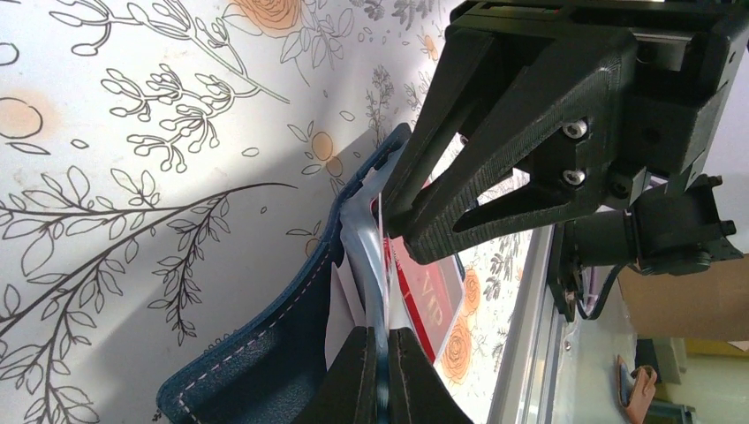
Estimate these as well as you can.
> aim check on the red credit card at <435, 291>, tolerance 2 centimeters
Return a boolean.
False
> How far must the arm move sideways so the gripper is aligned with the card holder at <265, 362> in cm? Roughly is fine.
Left 3 centimeters
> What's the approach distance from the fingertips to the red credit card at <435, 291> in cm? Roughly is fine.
8 centimeters
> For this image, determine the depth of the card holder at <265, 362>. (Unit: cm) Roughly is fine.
11 centimeters
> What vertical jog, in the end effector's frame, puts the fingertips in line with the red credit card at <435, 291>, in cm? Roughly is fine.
Down 4 centimeters
